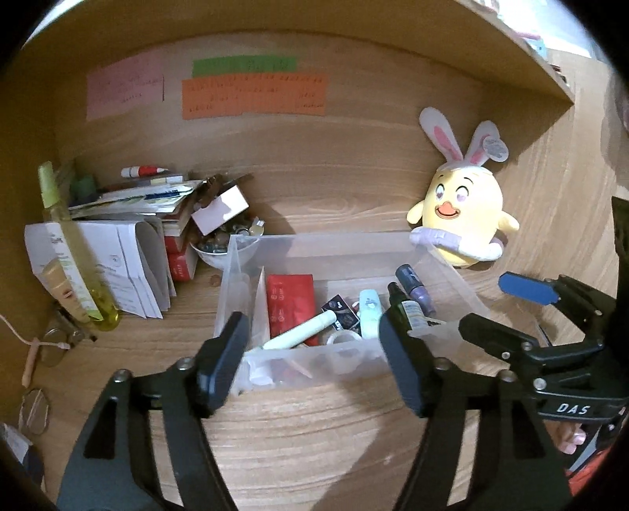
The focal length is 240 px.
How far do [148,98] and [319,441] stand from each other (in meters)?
0.463

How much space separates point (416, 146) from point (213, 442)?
1.648ft

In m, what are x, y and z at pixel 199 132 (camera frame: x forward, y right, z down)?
(0.288, -0.166, -0.176)

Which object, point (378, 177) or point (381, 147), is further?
point (378, 177)

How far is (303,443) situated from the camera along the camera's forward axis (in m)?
0.162

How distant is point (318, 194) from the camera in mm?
393

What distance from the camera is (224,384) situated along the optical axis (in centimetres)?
7.2

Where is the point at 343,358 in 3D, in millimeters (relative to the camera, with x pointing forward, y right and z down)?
(180, 23, 83)

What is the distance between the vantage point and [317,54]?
0.852 ft

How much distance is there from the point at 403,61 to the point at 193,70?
32.1 centimetres

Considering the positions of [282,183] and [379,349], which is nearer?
[379,349]

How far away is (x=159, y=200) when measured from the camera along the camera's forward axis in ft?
0.726

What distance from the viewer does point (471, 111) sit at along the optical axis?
344 millimetres

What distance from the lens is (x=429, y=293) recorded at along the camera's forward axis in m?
0.301

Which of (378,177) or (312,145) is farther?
(378,177)

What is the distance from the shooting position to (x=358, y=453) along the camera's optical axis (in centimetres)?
15.4

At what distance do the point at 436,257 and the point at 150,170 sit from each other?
0.419 m

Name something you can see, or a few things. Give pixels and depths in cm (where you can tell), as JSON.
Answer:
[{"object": "pale green tube", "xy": [299, 334], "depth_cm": 22.4}, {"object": "clear bin", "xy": [449, 271]}]
